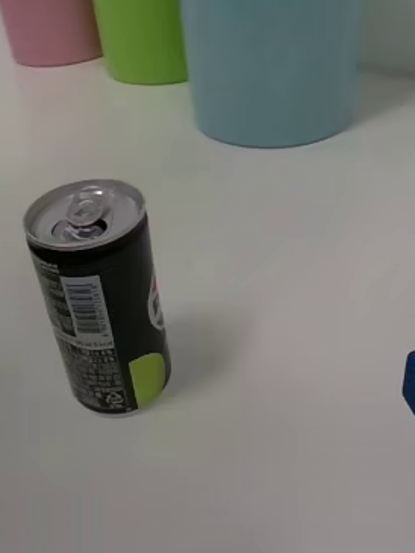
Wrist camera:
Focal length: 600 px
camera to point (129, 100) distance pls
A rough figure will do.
Approximately 61 cm.
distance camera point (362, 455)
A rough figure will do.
It's roughly 27 cm from the lens.
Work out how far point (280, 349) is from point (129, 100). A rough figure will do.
Close to 38 cm.
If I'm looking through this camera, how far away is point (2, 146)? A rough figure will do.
Somewhere near 54 cm.
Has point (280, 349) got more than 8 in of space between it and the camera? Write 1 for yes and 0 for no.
1
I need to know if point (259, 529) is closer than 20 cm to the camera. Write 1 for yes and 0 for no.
0
